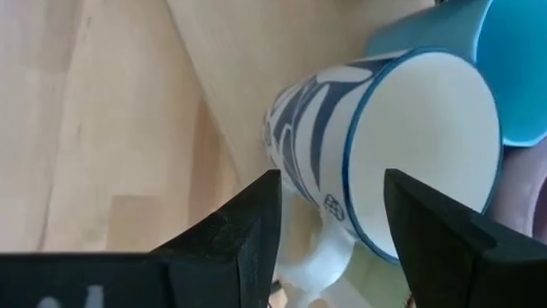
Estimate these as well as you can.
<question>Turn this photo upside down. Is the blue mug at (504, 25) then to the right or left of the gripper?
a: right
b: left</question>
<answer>b: left</answer>
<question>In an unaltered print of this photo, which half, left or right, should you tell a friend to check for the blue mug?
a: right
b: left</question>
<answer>a: right</answer>
